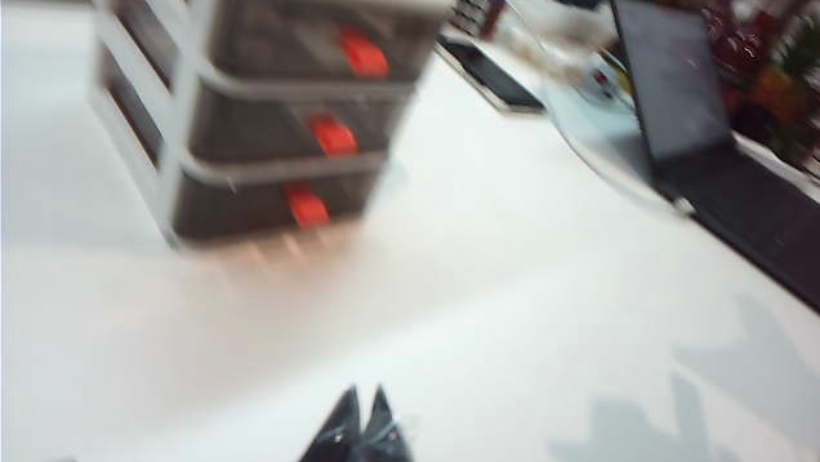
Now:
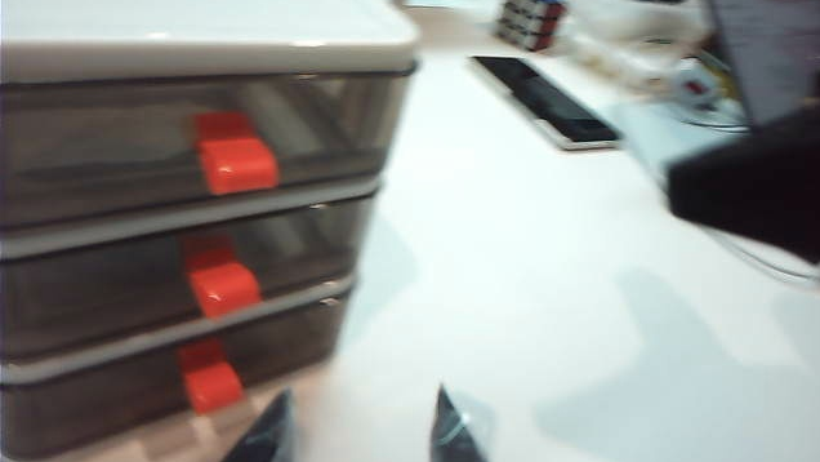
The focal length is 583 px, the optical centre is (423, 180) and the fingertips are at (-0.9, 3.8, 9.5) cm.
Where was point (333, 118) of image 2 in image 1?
[387, 49]
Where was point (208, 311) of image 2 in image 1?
[326, 152]
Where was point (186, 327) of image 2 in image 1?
[304, 165]
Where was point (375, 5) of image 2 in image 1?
out of view
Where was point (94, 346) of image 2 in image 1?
[256, 164]
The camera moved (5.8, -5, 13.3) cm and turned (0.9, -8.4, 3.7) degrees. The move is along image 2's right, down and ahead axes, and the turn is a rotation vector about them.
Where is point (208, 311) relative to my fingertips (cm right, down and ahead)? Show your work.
Same point in image 1: (326, 152)
Lens distortion: small
Without the rotation = (326, 152) rotated by (-0.9, 8.4, -3.7) degrees = (411, 165)
Parallax in x = 411 - 208 = 203 px
Pixels from centre = 411 - 423 = -12 px
Depth = (focal length * move right - pixels from centre * move ahead) / parallax = (583 * 5.8 - (-12) * 13.3) / 203 = (3381.4 - (-159.6)) / 203 = 3541 / 203 = 17.4 cm
Right of the camera = (x - centre x) * depth / focal length = (208 - 423) * 17.4 / 583 = -6.4 cm
Down from the camera = (y - centre y) * depth / focal length = (311 - 180) * 17.4 / 583 = 3.9 cm
Offset = (right, down, depth) - fingertips = (-6.4, 3.9, 17.4) - (-0.9, 3.8, 9.5) = (-5.5, 0.1, 7.9) cm
Is that point where the fingertips would close? no
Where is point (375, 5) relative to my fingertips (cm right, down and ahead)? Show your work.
Same point in image 1: out of view, so can't triangulate
Depth ~ 19.6 cm
Right of the camera = (x - centre x) * depth / focal length = (375 - 423) * 19.6 / 583 = -1.6 cm
Down from the camera = (y - centre y) * depth / focal length = (5 - 180) * 19.6 / 583 = -5.9 cm
Offset = (right, down, depth) - fingertips = (-1.6, -5.9, 19.6) - (-0.9, 3.8, 9.5) = (-0.7, -9.7, 10.1) cm
Is that point where the fingertips would close? no
